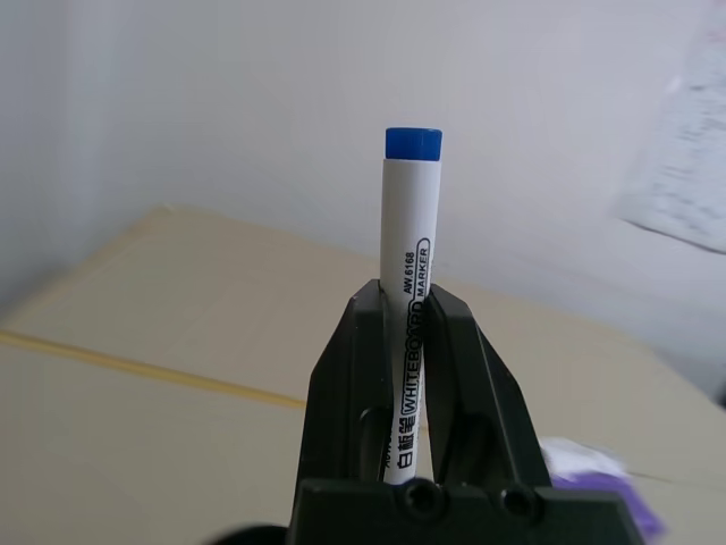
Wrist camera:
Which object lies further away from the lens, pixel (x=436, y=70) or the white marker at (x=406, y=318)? The farther one is pixel (x=436, y=70).
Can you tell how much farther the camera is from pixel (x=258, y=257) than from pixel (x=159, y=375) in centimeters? By about 35.3 centimetres.
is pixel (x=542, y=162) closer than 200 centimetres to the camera yes
